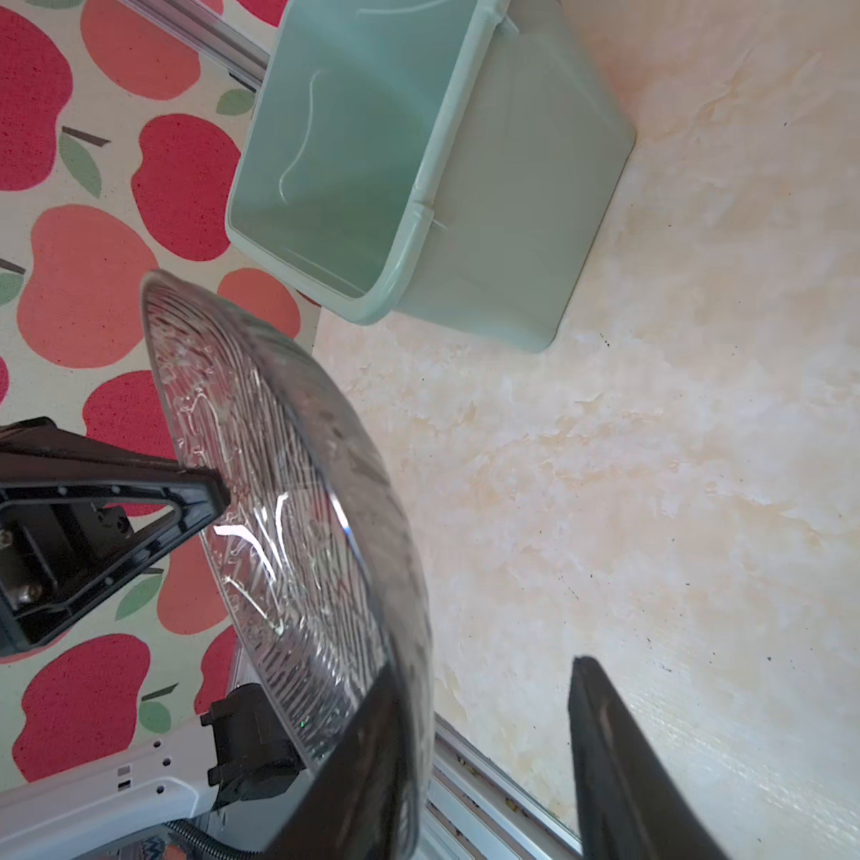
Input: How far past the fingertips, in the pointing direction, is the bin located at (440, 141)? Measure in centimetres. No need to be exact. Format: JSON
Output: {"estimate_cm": 25}
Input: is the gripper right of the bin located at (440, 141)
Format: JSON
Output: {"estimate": true}
